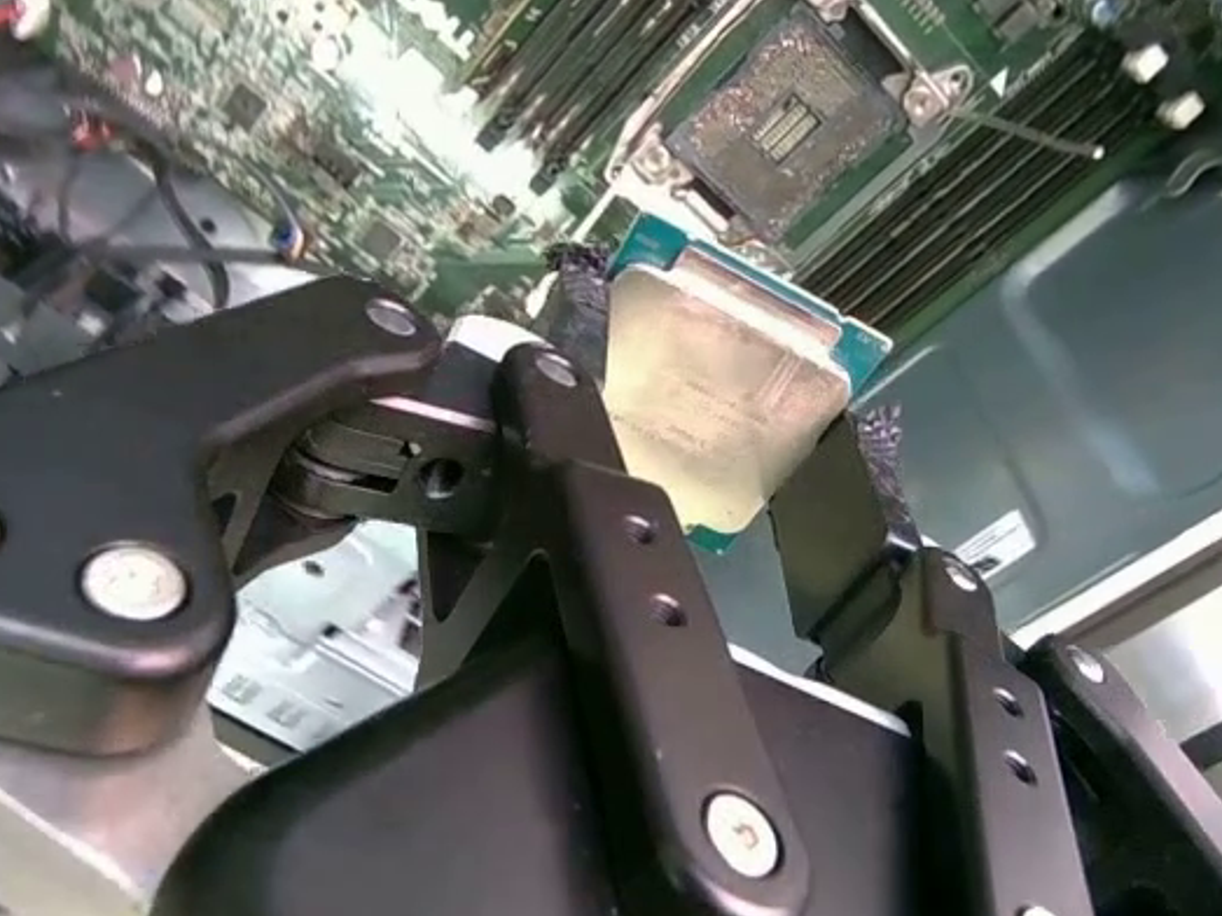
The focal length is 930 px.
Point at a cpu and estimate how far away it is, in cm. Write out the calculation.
Location: (725, 398)
Opposite edges: (608, 292), (807, 452)
Size in the image = sqrt((807 - 608)**2 + (452 - 292)**2) = 255 px
Real size ~ 4.2 cm
Distance = focal length * real size / size in the image = 930 * 4.2 / 255 = 15.3 cm
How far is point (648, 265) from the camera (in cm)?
13.9
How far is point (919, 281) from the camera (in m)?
0.320
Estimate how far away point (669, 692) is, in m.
0.070
